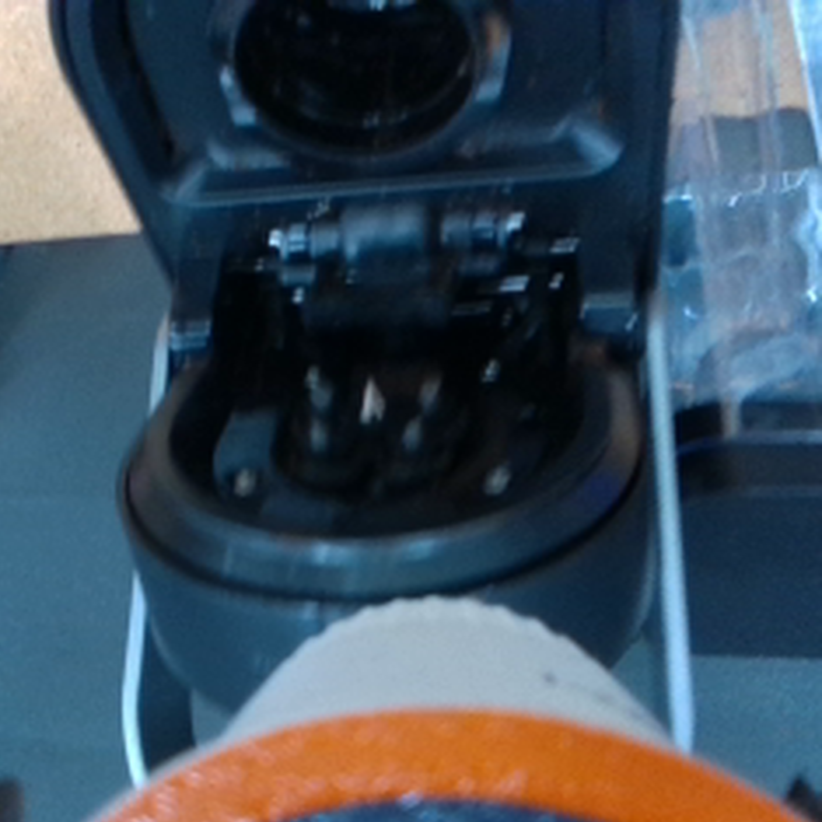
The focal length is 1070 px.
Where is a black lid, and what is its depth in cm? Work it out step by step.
Pixel: (250, 117)
Endpoints: (113, 159), (662, 159)
Size in pixels = 662 − 113 = 549 px
Real size ≈ 11.6 cm
Distance = focal length × real size / size in pixels = 1070 × 11.6 / 549 = 22.6 cm
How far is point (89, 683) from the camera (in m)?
0.506
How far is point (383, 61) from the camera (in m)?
0.240
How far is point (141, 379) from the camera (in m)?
0.606
